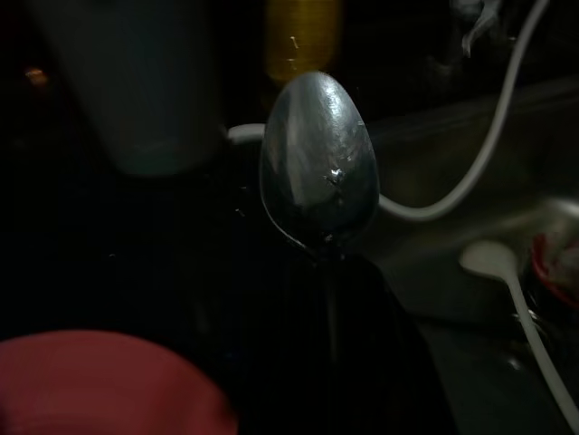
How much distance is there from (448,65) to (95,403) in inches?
19.52

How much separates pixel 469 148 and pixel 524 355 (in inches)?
10.03

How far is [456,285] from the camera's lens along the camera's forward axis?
0.492 m

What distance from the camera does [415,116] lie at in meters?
0.430

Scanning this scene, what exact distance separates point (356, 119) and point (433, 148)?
1.162 ft

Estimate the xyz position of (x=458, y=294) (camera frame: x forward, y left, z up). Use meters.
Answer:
(0.484, -0.217, -0.101)

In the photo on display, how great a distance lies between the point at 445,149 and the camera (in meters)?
0.450

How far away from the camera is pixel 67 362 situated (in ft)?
0.566

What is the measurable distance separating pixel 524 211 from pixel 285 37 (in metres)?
0.434

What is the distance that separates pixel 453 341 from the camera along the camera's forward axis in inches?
17.36

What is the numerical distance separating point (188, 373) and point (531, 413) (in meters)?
0.383

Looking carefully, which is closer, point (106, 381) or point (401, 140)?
point (106, 381)

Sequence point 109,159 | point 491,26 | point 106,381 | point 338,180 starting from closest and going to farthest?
1. point 338,180
2. point 106,381
3. point 109,159
4. point 491,26

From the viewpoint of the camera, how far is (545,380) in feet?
1.327

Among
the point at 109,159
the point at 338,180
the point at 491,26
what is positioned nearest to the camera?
the point at 338,180

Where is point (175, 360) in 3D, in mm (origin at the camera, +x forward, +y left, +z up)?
(173, 55, -67)

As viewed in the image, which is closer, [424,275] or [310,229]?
[310,229]

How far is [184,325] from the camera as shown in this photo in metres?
0.205

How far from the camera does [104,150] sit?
13.13 inches

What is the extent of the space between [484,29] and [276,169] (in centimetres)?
40.7

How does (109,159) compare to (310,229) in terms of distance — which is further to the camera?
(109,159)

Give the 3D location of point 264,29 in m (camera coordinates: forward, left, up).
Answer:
(0.369, 0.029, 0.189)

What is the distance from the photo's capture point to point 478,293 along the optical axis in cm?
48.5
